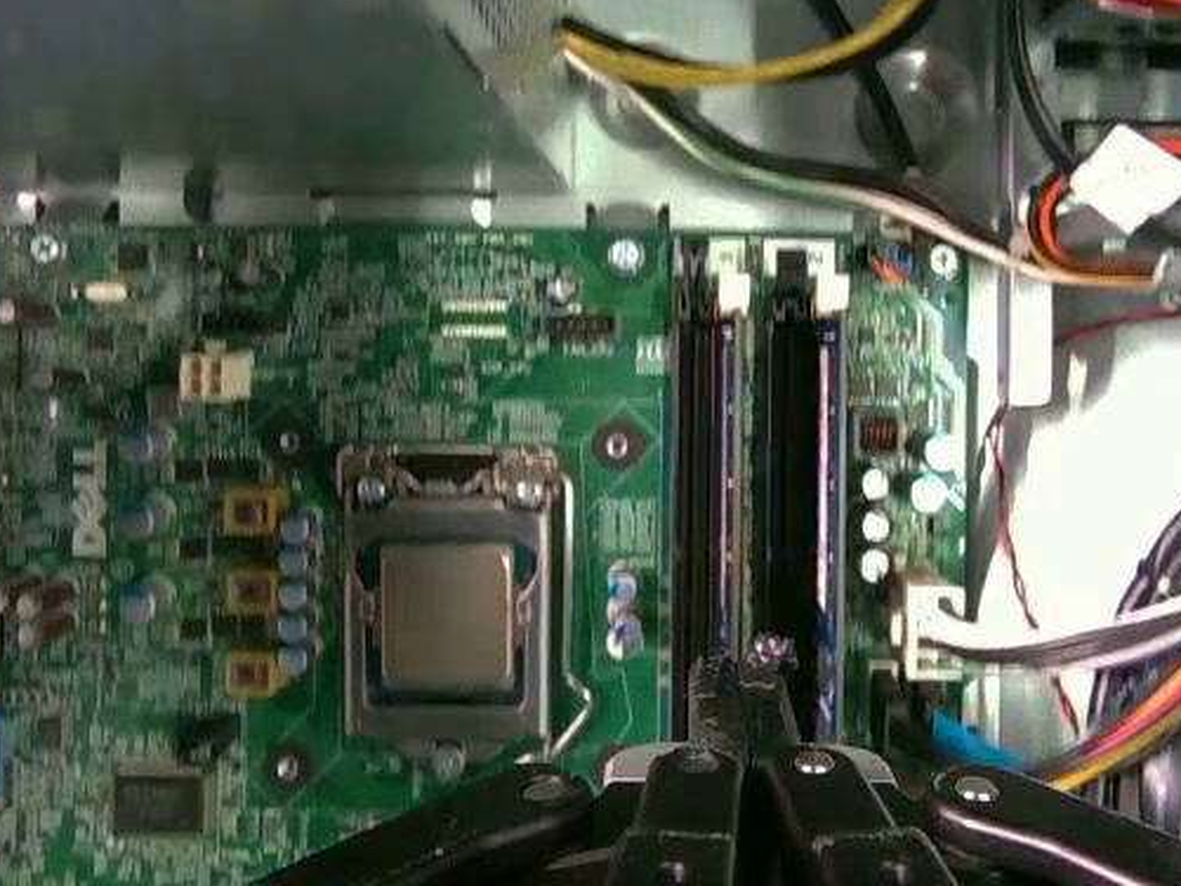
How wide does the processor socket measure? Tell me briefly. Close to 1.2 inches.
